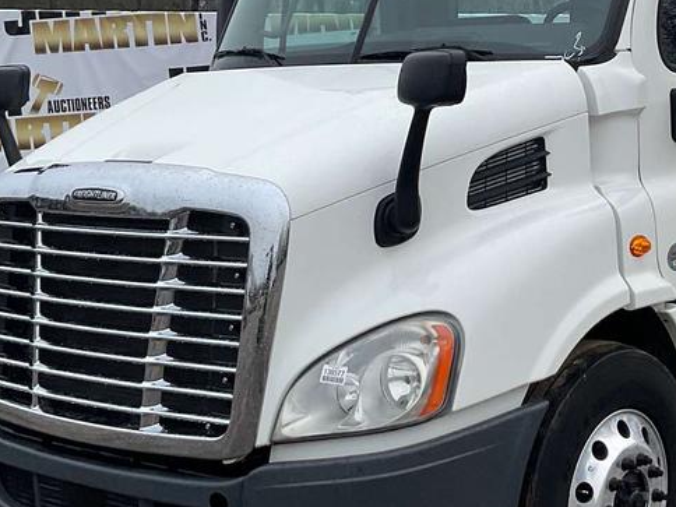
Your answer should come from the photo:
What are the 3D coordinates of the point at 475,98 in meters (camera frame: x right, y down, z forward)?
(0.43, -0.49, 3.80)

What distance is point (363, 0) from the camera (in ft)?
15.1

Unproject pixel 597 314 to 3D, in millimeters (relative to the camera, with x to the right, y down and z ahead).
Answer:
(815, 197, 3781)

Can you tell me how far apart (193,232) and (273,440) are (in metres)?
0.62

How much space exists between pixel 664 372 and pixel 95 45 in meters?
13.8

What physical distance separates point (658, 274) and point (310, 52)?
5.14 ft

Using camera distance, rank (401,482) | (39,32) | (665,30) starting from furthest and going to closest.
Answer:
(39,32) > (665,30) > (401,482)

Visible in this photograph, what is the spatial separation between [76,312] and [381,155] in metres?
1.02

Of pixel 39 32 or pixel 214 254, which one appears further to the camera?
pixel 39 32

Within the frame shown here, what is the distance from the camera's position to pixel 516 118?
380cm

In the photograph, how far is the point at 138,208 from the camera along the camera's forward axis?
3.58 meters

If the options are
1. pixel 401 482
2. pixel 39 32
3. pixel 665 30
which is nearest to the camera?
pixel 401 482

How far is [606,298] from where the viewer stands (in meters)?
3.84

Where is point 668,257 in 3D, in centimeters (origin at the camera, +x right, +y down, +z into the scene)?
(117, 2, 423)

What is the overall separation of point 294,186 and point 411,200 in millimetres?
336

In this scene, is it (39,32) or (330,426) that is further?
(39,32)

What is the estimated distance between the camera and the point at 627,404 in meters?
3.91

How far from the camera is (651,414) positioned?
4.01 m

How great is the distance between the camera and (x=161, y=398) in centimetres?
358

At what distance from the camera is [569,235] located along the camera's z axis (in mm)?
3766

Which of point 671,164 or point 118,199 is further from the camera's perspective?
point 671,164

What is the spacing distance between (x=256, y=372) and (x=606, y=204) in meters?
1.31

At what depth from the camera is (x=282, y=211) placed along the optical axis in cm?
340
